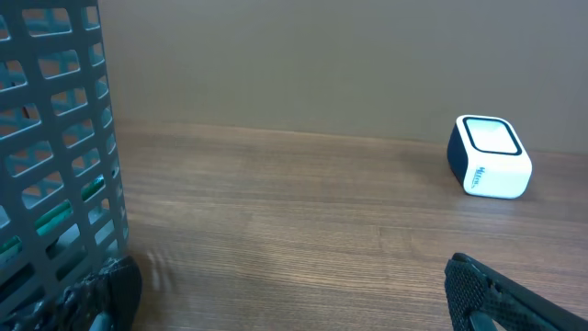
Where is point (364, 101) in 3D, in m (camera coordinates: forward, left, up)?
(0.587, -0.137, 0.127)

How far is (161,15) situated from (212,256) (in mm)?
466

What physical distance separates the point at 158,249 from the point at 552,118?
27.84 inches

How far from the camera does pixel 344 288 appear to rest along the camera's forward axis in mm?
298

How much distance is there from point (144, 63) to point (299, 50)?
1.041ft

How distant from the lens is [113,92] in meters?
0.639

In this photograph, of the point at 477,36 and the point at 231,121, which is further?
the point at 231,121

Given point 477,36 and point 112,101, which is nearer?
point 477,36

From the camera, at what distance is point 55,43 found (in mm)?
163

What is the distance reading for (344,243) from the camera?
353 mm

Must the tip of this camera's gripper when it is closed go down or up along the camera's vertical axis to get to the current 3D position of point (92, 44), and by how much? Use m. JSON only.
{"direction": "up", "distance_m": 0.112}

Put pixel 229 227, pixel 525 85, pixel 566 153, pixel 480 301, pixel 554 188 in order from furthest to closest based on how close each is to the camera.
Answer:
pixel 566 153 → pixel 525 85 → pixel 554 188 → pixel 229 227 → pixel 480 301

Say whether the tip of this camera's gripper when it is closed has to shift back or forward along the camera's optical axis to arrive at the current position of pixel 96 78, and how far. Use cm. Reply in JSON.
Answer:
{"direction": "forward", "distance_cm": 10.5}

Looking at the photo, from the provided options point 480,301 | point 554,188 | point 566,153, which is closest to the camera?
point 480,301

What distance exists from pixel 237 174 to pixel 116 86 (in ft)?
1.230

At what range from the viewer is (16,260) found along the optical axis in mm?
164

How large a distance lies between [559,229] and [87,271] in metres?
0.531

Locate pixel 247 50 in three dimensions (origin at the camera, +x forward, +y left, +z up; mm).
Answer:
(563, 89, 219)

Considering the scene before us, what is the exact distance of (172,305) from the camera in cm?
27.4

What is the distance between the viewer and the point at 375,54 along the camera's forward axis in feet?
1.778

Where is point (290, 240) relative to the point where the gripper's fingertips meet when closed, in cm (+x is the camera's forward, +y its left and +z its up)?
(25.9, 0.4, -5.5)

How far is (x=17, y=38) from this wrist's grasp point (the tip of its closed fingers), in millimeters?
171

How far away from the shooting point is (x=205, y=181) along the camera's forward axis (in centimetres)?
45.6

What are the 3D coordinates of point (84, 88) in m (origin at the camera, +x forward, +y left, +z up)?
(0.190, 0.135, 0.050)

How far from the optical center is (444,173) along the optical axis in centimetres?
50.4

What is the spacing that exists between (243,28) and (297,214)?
363 mm
